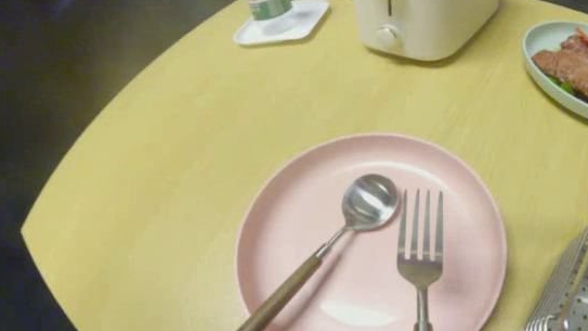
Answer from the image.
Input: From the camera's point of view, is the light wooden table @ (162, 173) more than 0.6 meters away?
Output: Nope
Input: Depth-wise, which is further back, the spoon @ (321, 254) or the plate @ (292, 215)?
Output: The plate is the more distant one.
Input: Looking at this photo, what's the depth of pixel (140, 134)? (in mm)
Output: The depth is 495 millimeters.
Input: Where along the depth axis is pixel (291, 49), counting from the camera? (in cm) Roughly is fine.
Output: Pixel (291, 49) sits about 49 centimeters away.
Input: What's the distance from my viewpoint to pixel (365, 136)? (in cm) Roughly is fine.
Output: 30 centimeters, roughly.
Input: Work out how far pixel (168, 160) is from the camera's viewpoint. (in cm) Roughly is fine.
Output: Close to 43 centimeters.
